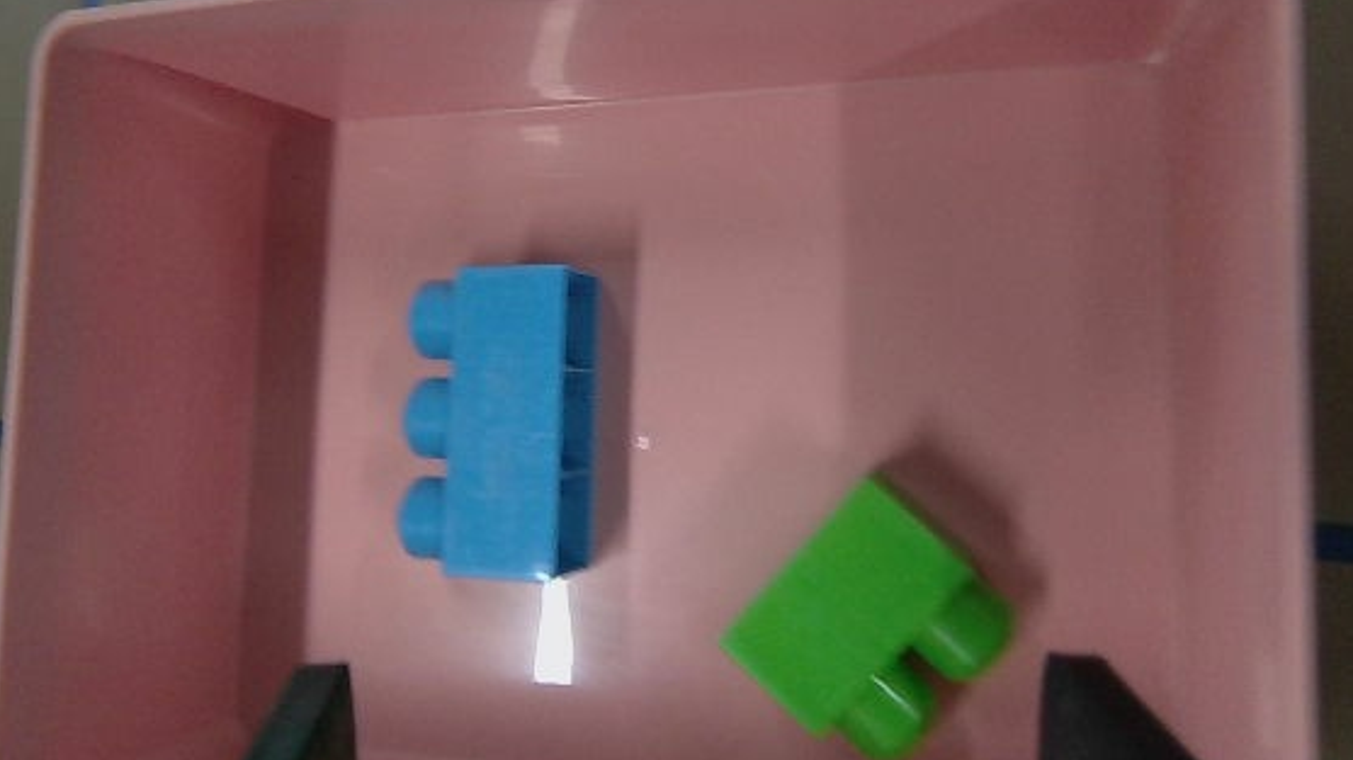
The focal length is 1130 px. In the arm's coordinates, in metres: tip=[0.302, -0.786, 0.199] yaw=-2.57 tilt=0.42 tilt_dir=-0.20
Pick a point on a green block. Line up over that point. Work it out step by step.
Green block: pixel (875, 593)
Spot straight below the gripper: (834, 583)
Offset right in the picture ≈ 0.011 m
Offset up in the picture ≈ -0.002 m
Picture right, in the arm's axes = (cos(yaw), sin(yaw)) = (cos(-2.57), sin(-2.57)) = (-0.841, -0.541)
Picture up, in the arm's axes = (-sin(yaw), cos(yaw)) = (0.541, -0.841)
Move = offset right × picture right + offset up × picture up = 0.011 × (-0.841, -0.541) + (-0.002) × (0.541, -0.841) = (-0.010, -0.004) m
New position = tip + move = (0.302, -0.786) + (-0.010, -0.004) = (0.292, -0.790) m
Distance to move = √((-0.010)² + (-0.004)²) = 0.011 m
Already lined up (within 0.02 m)? 0.011 < 0.02, so yes
